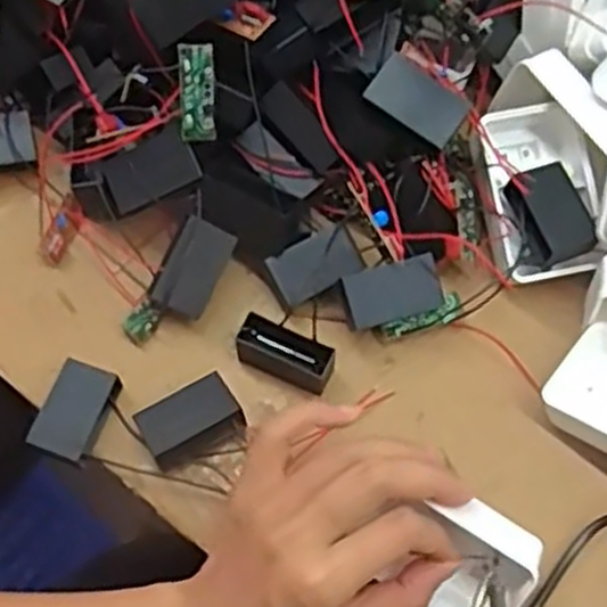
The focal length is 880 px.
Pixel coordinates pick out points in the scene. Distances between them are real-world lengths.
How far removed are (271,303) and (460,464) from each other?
133 millimetres

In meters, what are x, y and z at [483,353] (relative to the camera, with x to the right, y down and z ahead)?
(0.094, 0.027, 0.465)

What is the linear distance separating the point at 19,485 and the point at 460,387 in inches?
18.94

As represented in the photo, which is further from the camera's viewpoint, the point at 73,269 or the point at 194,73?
the point at 73,269

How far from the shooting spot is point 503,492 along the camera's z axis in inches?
17.24

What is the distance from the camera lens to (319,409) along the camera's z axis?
15.09 inches

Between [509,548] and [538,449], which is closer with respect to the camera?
[509,548]

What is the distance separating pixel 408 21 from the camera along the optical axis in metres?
0.482

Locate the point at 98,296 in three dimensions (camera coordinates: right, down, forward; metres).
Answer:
(-0.113, -0.004, 0.484)

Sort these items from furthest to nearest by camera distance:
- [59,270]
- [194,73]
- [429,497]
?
[59,270]
[194,73]
[429,497]

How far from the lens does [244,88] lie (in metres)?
0.444

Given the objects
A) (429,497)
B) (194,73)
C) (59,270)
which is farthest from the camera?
(59,270)

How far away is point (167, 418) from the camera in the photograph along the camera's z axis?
17.35 inches

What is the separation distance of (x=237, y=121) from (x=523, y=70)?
155mm

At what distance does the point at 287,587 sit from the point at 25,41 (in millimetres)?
328

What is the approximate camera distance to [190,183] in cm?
45.3

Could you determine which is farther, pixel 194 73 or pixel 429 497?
pixel 194 73

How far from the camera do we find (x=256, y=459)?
0.383 metres

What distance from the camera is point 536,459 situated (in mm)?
442

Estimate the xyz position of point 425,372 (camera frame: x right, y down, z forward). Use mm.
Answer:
(64, 37, 464)

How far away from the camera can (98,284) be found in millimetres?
488

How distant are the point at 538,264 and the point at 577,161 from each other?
6.4 cm

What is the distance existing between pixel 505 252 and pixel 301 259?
0.345ft
